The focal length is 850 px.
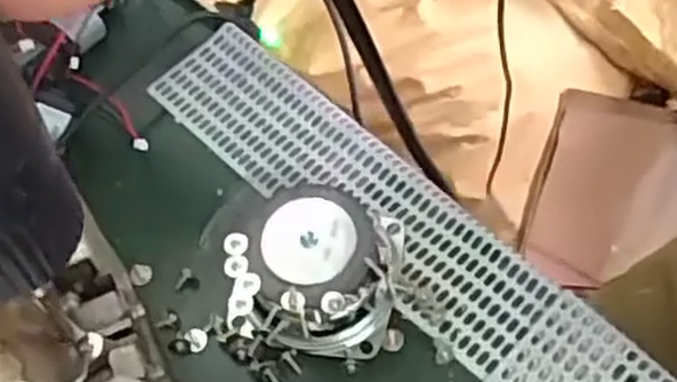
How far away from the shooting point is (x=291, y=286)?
270 millimetres

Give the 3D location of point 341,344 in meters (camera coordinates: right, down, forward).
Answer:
(0.001, 0.052, 0.288)

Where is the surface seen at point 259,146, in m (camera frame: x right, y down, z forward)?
(-0.031, -0.017, 0.332)

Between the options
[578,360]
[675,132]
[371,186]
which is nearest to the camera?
[578,360]

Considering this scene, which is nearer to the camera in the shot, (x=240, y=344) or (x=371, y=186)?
(x=240, y=344)

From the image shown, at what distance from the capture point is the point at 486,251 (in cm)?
30.0

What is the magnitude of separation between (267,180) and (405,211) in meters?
0.054

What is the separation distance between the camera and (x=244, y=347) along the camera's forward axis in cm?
28.6

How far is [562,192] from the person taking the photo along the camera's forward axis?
43.01 inches

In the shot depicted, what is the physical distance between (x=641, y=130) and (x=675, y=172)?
3.15 inches

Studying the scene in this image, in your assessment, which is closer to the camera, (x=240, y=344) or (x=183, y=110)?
(x=240, y=344)

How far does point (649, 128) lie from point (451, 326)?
84.5cm

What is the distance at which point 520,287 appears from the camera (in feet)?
0.960

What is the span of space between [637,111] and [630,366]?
80.6 centimetres

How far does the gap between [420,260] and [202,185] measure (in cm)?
8.8

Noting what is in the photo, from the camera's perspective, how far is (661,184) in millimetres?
1082

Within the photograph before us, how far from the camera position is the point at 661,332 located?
1.220ft

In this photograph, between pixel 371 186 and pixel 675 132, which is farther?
pixel 675 132

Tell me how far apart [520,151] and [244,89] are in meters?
0.645

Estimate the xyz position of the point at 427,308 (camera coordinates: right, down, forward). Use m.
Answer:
(0.031, 0.041, 0.292)

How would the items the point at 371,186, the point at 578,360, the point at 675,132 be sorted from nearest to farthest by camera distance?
the point at 578,360 → the point at 371,186 → the point at 675,132

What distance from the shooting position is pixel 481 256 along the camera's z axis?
299 mm

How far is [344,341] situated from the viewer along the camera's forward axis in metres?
0.288
